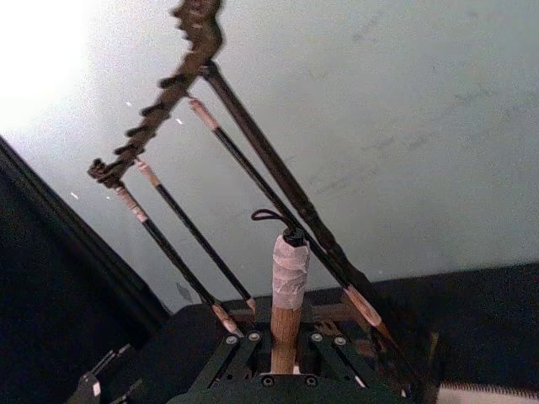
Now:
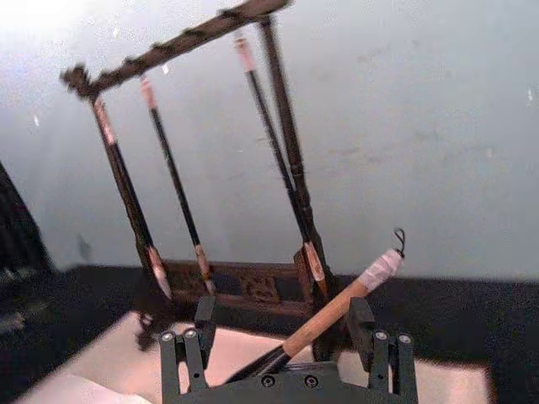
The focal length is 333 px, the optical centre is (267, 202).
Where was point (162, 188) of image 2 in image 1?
[222, 228]
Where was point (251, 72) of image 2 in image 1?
[218, 128]
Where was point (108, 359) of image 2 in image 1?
out of view
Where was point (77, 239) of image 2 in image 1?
[177, 286]
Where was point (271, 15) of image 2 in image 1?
[214, 61]
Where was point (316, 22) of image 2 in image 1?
[292, 19]
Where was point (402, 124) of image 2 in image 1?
[436, 94]
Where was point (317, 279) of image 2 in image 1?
[372, 323]
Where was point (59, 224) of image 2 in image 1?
[158, 276]
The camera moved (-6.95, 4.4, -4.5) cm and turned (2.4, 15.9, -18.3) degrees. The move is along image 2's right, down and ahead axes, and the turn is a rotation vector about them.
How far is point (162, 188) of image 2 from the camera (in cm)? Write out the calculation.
In image 1: (222, 228)
Lens distortion: small
Without the rotation = (222, 228) rotated by (-2.4, -15.9, 18.3) degrees = (114, 212)
Parallax in x = 114 − 162 = -48 px
Pixels from centre = 114 − 267 = -153 px
Depth = (focal length × move right − pixels from centre × move ahead) ÷ parallax = (333 × (-6.95) − (-153) × (-4.5)) ÷ (-48) = (-2314.35 − 688.5) ÷ (-48) = -3002.85 ÷ (-48) = 62.6 cm
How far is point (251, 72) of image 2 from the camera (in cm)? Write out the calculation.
In image 1: (218, 128)
Lens distortion: small
Without the rotation = (218, 128) rotated by (-2.4, -15.9, 18.3) degrees = (146, 110)
Parallax in x = 146 − 251 = -105 px
Pixels from centre = 146 − 267 = -121 px
Depth = (focal length × move right − pixels from centre × move ahead) ÷ parallax = (333 × (-6.95) − (-121) × (-4.5)) ÷ (-105) = (-2314.35 − 544.5) ÷ (-105) = -2858.85 ÷ (-105) = 27.2 cm
